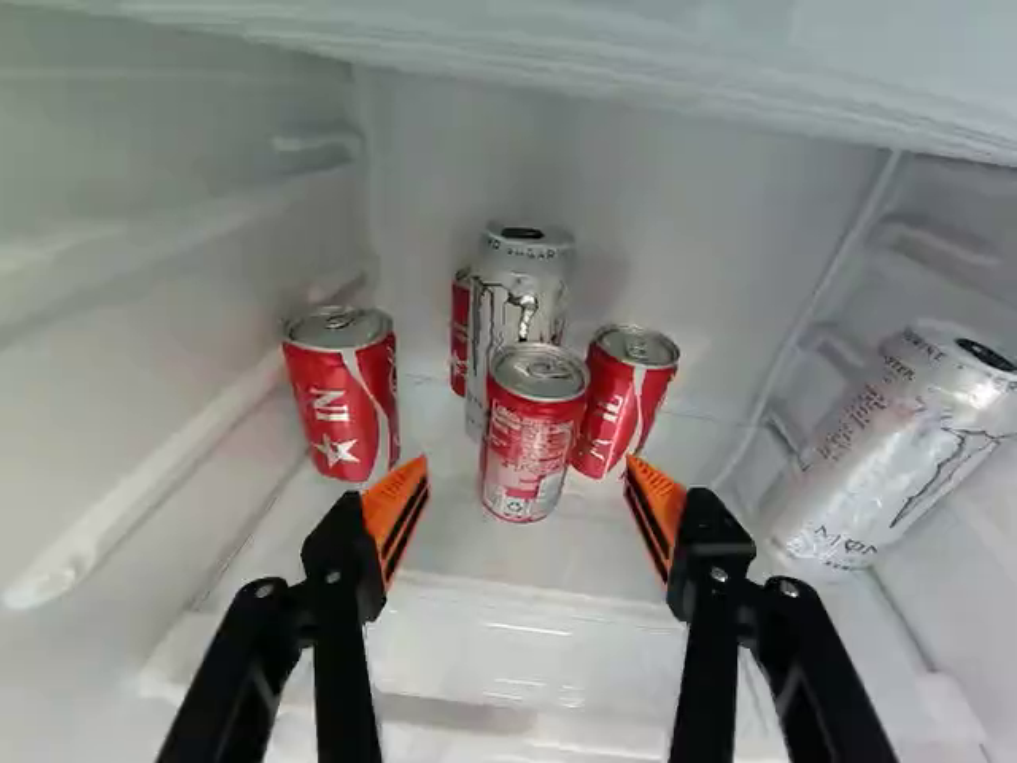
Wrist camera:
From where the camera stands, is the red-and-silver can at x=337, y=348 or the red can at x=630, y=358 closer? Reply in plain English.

Between the red can at x=630, y=358 and the red-and-silver can at x=337, y=348, the nearer to the camera turns out to be the red-and-silver can.

